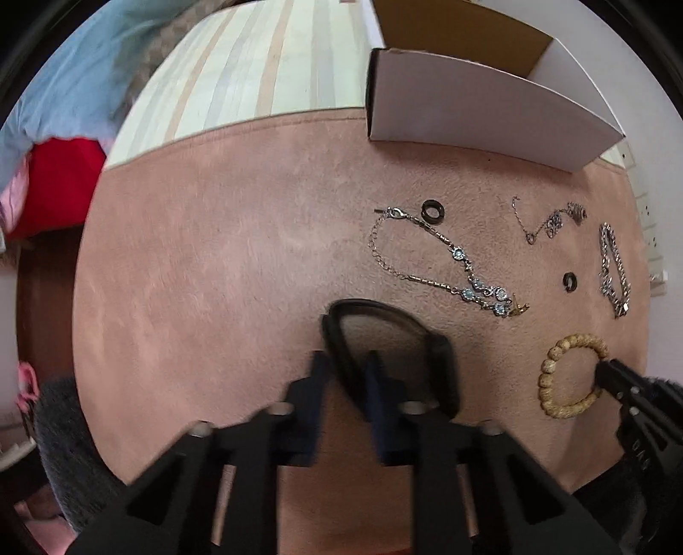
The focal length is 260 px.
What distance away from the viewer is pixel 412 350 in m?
0.129

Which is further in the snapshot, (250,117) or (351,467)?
(250,117)

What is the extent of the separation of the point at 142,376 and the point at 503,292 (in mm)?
233

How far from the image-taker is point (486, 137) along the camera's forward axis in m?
0.126

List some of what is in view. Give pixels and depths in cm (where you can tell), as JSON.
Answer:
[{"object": "striped cloth", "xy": [239, 73]}, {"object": "black smartwatch", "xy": [427, 342], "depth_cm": 12.6}]

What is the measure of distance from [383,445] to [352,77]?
0.222 metres

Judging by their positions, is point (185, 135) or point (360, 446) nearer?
point (360, 446)

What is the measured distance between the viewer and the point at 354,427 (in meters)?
0.126

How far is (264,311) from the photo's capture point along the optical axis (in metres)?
0.133

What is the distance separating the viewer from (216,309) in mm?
134

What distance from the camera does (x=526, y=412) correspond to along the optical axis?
0.122 m

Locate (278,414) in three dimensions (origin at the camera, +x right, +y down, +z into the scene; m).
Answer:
(-0.020, 0.039, 0.073)

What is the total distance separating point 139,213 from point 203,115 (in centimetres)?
9.0

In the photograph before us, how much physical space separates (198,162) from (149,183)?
0.151 ft

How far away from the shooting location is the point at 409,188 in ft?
0.454

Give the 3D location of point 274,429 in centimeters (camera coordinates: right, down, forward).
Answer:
(-2.0, 4.1, 6.7)

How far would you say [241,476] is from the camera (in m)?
0.048
